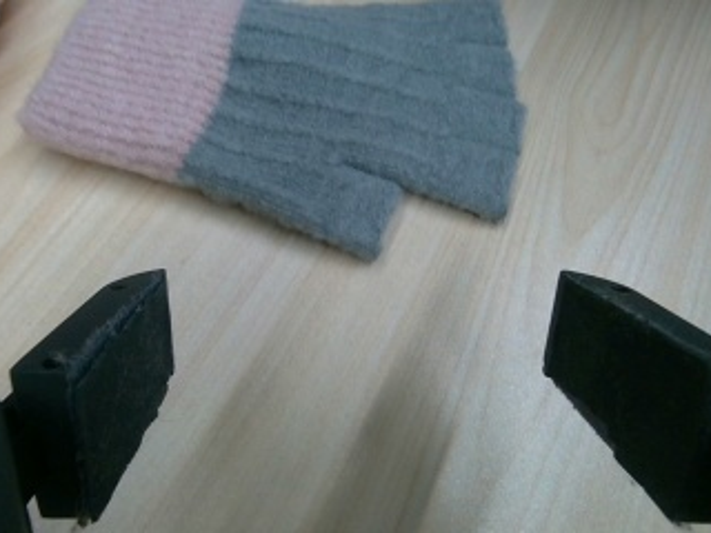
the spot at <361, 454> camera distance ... 12.4cm
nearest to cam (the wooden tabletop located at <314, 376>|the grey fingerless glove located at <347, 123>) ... the wooden tabletop
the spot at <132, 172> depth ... 15.1cm
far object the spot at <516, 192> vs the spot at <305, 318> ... the spot at <516, 192>
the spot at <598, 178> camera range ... 17.1cm
